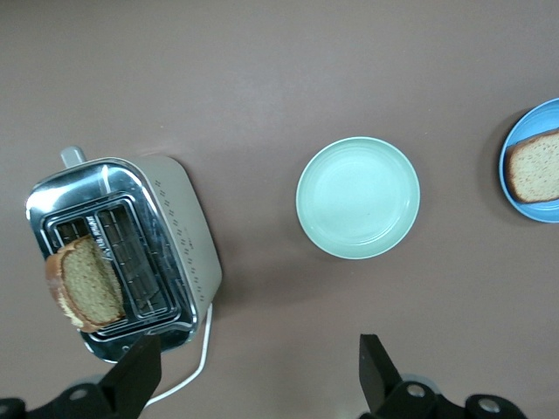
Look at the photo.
### If the camera pans right, does the steel toaster leave the frame later or earlier than whatever is at the centre right now?
Earlier.

### Assuming grippers parked at each side edge of the image and the closer one picks things up, will the right gripper pick up the steel toaster?
No.

